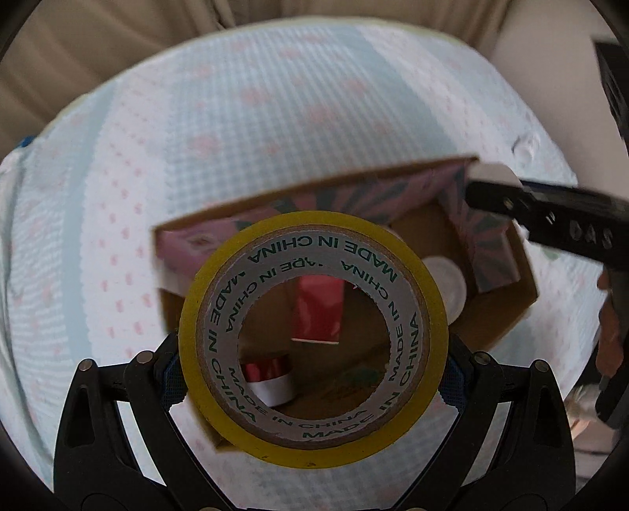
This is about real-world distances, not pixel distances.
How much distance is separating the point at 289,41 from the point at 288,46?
25 mm

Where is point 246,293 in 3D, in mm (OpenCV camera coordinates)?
(-25, 18, 89)

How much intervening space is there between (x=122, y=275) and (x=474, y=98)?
0.672m

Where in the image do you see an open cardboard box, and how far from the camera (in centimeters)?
(507, 307), 17.3 centimeters

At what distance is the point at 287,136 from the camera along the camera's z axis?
27.8cm

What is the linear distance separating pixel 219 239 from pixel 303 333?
9.8cm

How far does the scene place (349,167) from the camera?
0.888ft

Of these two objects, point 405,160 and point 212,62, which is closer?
point 405,160

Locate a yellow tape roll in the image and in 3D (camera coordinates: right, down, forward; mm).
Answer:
(425, 291), at (40, 16, 81)

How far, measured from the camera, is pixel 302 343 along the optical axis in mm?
207

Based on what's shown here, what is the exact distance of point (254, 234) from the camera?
0.287 feet

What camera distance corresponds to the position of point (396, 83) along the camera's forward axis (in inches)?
13.18

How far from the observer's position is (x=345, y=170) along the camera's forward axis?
269mm

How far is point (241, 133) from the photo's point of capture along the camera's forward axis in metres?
0.275

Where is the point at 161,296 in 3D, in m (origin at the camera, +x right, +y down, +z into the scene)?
(-0.097, 0.032, 0.130)

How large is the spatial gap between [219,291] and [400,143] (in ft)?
0.984

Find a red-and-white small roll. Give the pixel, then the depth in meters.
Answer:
(269, 377), 0.165 meters

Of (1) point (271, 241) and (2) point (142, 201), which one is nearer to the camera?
(1) point (271, 241)

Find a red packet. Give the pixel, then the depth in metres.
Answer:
(319, 311), 0.191 metres

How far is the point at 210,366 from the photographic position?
71mm

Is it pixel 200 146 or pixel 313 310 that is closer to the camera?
pixel 313 310
